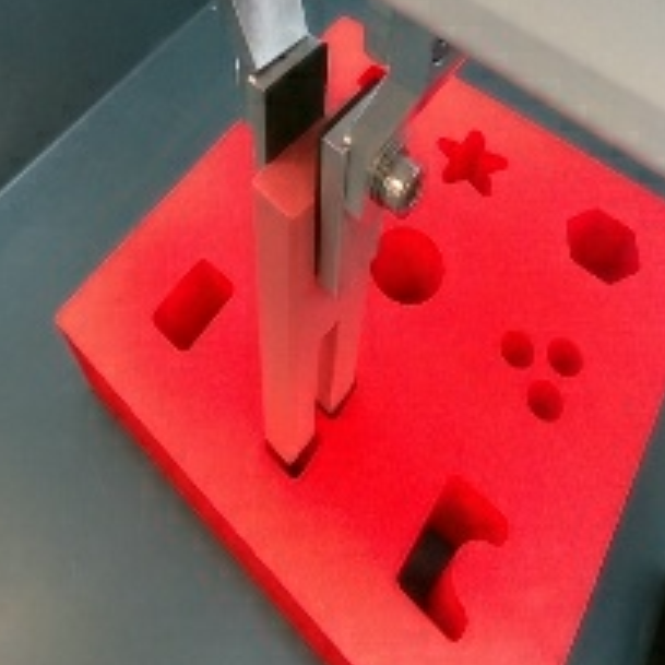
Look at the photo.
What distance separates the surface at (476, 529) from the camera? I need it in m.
It's 0.214 m away.

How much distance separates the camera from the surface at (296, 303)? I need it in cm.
14.5 cm.

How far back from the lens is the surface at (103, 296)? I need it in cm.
Close to 23.2 cm.

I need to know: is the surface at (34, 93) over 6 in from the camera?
yes

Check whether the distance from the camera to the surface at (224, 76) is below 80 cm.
yes

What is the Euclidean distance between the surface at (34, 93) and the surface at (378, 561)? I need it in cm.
Roughly 31.4 cm in a straight line.

